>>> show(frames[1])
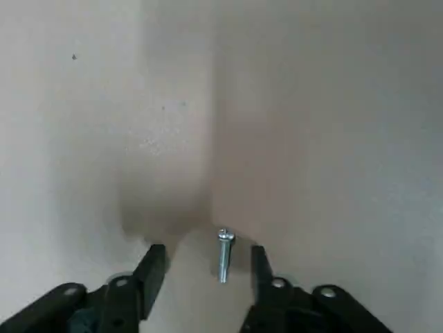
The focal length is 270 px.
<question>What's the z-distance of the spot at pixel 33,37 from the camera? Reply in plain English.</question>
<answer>12.6 centimetres or so.</answer>
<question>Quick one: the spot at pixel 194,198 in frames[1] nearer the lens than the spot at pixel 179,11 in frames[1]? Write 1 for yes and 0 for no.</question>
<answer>0</answer>
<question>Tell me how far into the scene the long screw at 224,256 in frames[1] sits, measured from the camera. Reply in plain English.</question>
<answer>The depth is 15.4 centimetres.</answer>
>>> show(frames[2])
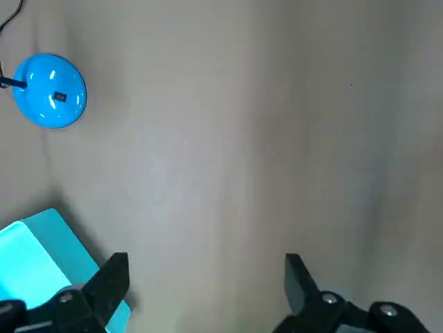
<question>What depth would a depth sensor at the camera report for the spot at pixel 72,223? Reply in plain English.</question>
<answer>The camera is 59.1 centimetres from the spot at pixel 72,223.</answer>
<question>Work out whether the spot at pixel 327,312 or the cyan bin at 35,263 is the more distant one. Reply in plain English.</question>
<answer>The cyan bin at 35,263 is the more distant one.</answer>
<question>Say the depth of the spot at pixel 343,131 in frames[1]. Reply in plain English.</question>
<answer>Roughly 13.9 centimetres.</answer>
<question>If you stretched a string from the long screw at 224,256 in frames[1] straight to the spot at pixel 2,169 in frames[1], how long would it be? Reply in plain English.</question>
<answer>12.8 centimetres</answer>
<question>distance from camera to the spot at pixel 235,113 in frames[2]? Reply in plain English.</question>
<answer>I'd estimate 54.0 centimetres.</answer>
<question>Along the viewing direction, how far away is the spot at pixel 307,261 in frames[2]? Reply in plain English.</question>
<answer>Looks like 60.4 centimetres.</answer>
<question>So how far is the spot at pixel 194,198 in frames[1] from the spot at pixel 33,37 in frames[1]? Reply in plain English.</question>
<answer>Close to 11.0 centimetres.</answer>
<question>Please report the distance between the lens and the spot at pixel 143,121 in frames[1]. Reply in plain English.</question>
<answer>I'd say 13.6 centimetres.</answer>
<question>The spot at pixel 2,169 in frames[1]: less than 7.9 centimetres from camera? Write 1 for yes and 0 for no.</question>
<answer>0</answer>
